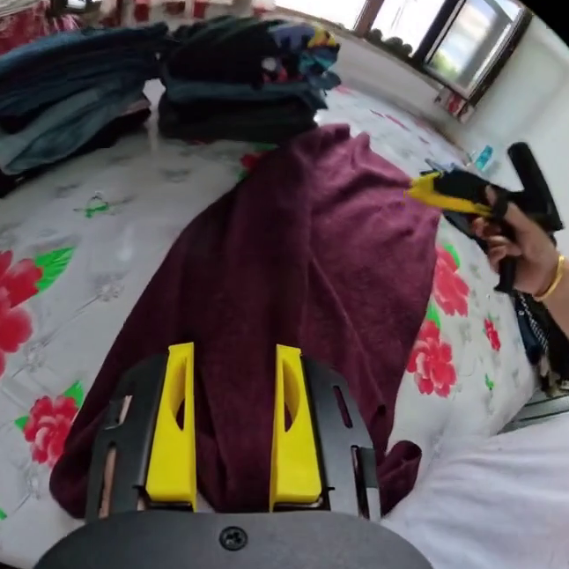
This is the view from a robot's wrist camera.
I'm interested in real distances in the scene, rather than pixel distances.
The distance separating the spot at <151, 221> and the spot at <226, 219> is roughly 11.7 centimeters.
The distance separating the spot at <78, 295> and the spot at <348, 286> is roughly 38.1 centimeters.
The distance separating the spot at <264, 189> and the spot at <75, 438> is roughly 44.1 centimeters.
In camera coordinates, the spot at <264, 189> has a depth of 41.3 centimeters.
The spot at <75, 438> has a depth from the camera of 15.9 centimeters.
